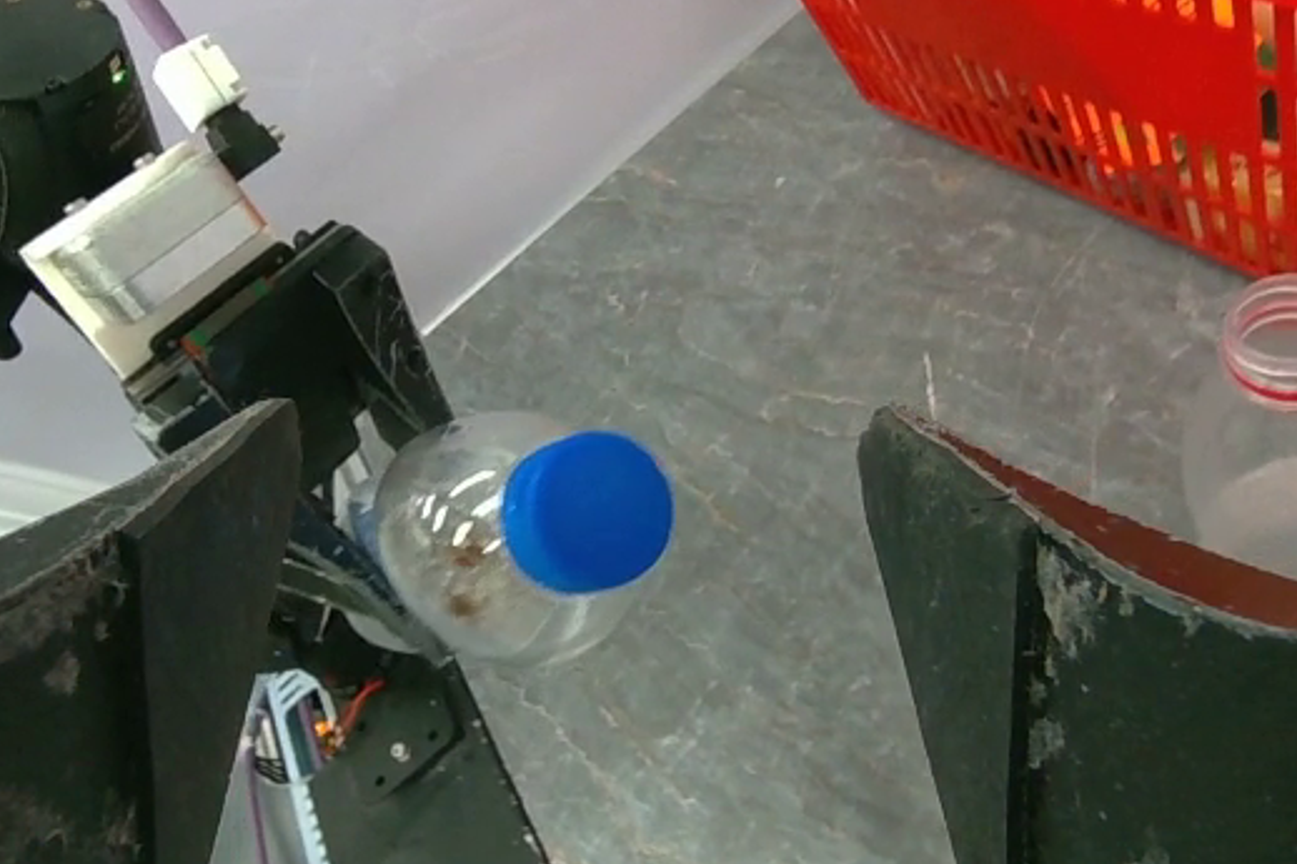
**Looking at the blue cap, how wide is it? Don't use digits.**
Three centimetres

